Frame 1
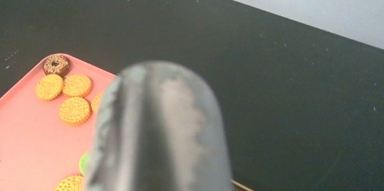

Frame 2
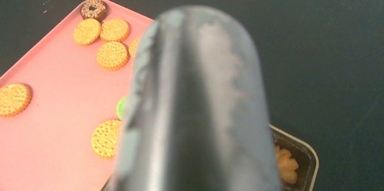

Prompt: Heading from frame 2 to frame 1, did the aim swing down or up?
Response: Up

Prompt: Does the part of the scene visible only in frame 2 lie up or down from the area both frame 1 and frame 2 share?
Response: Down

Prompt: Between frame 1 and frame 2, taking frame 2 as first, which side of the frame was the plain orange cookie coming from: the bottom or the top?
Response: The top

